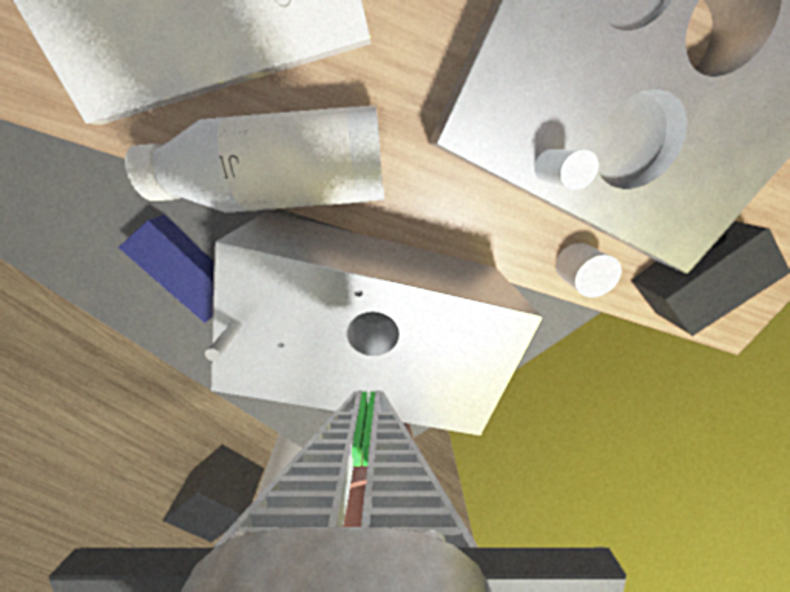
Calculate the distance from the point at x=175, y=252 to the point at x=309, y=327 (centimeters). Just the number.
11.6

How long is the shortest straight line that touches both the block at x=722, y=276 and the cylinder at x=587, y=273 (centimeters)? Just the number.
3.6

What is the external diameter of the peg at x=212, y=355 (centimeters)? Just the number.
0.7

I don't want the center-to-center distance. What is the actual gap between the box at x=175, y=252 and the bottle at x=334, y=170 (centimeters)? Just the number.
2.0

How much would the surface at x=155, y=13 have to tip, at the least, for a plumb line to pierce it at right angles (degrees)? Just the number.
0

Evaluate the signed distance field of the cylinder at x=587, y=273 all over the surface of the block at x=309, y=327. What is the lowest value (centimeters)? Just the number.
4.5

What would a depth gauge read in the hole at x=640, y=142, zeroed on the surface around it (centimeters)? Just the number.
1.4

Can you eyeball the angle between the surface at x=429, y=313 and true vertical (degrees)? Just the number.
90

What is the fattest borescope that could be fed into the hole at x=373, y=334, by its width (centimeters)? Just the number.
3.0

